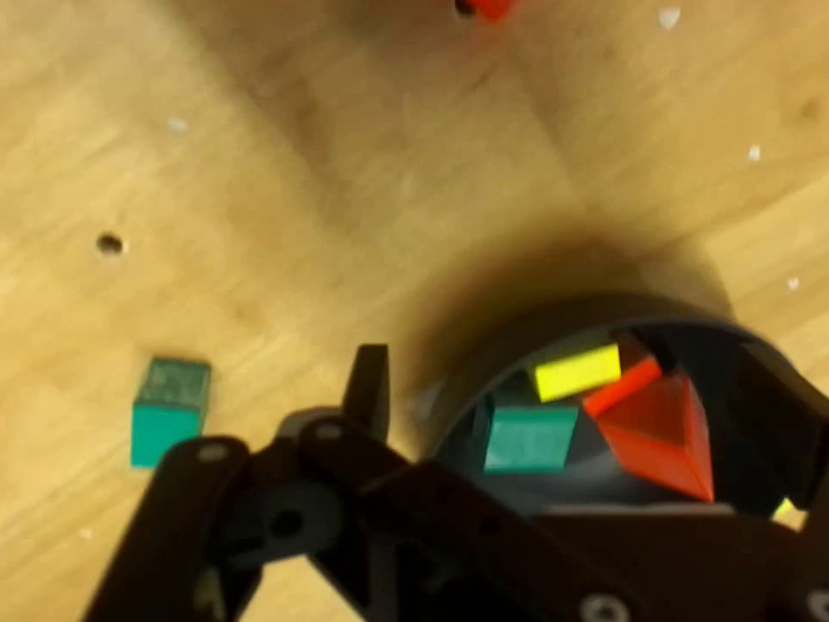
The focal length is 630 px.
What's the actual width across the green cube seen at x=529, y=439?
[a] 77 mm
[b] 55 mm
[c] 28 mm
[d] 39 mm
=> [d] 39 mm
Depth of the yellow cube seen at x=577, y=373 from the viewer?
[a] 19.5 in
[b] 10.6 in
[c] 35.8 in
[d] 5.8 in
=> [b] 10.6 in
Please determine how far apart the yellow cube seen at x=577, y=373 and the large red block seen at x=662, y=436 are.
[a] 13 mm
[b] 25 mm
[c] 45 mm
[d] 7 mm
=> [c] 45 mm
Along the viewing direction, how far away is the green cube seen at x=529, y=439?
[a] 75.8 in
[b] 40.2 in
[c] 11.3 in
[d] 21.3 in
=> [c] 11.3 in
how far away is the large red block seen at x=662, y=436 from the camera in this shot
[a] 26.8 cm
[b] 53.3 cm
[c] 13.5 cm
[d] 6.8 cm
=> [a] 26.8 cm
